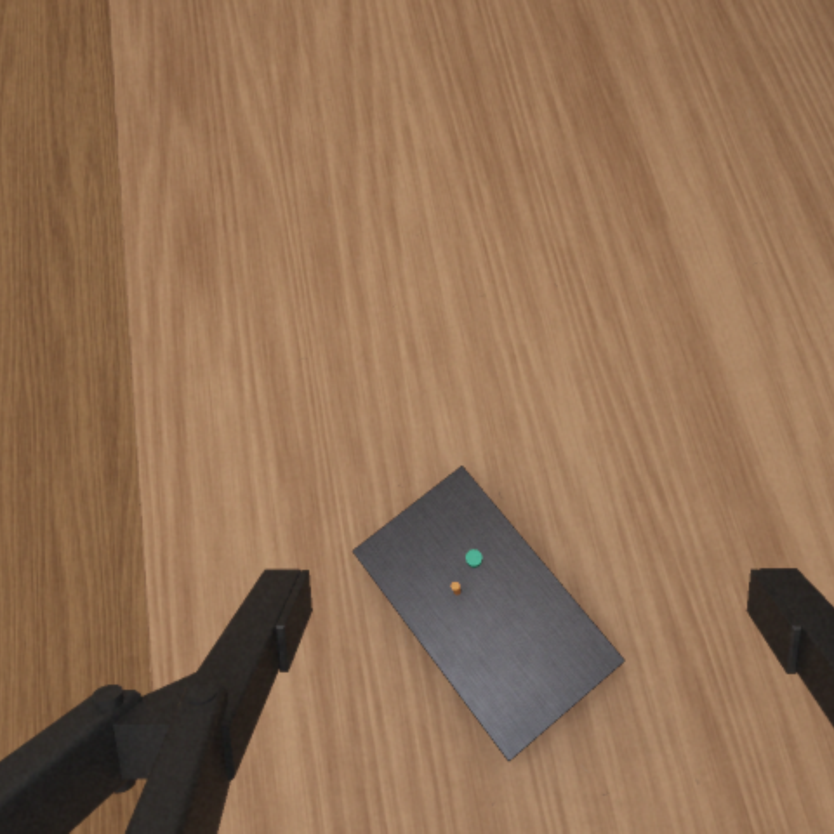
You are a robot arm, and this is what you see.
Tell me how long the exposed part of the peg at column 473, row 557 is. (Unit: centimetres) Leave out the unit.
0.7

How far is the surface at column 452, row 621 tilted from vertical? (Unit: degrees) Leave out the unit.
90

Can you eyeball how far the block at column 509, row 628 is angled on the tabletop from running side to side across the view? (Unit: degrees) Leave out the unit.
53

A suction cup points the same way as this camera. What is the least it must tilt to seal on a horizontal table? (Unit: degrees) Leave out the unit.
21

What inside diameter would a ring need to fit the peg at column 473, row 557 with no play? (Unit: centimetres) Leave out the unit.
0.9

